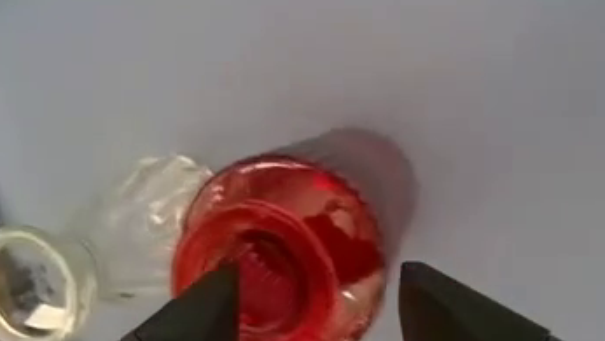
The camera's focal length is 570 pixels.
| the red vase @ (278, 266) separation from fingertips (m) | 0.018 |
